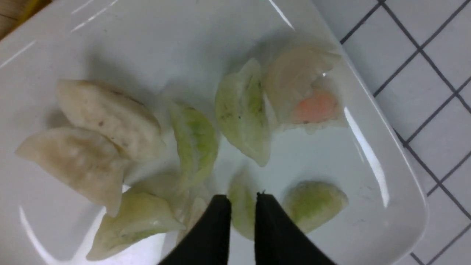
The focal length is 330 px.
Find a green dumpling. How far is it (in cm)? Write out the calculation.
Location: (241, 213)
Opposite edges: (237, 174), (247, 238)
Apparent size = sqrt((247 - 237)^2 + (238 - 174)^2) = 65 px
Actual size: about 4.0 cm
Depth = focal length * actual size / apparent size = 330 * 4.0 / 65 = 20.3 cm
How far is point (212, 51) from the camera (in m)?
0.186
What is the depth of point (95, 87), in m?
0.164
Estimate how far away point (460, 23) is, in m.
0.214
